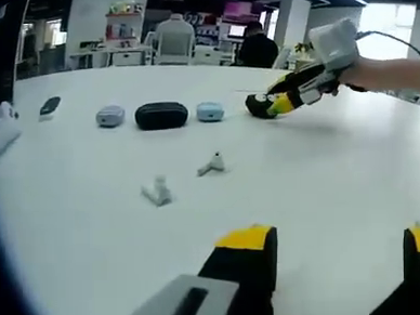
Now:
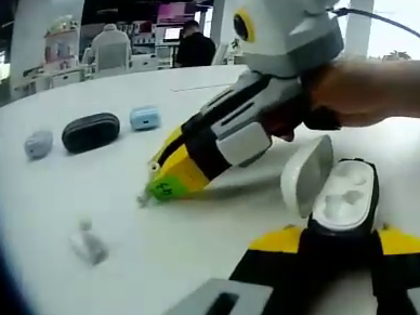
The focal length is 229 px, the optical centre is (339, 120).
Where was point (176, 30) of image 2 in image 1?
[241, 28]
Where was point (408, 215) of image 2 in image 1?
[396, 219]
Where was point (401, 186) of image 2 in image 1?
[401, 198]
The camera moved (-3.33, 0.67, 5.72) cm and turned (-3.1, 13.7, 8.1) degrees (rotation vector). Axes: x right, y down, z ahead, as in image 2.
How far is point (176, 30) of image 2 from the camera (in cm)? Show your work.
Same point in image 1: (241, 28)
Lens distortion: too large to triangulate
Depth ≈ 237.8 cm
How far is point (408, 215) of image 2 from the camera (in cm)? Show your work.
Same point in image 1: (396, 219)
Lens distortion: too large to triangulate
Depth ≈ 15.2 cm
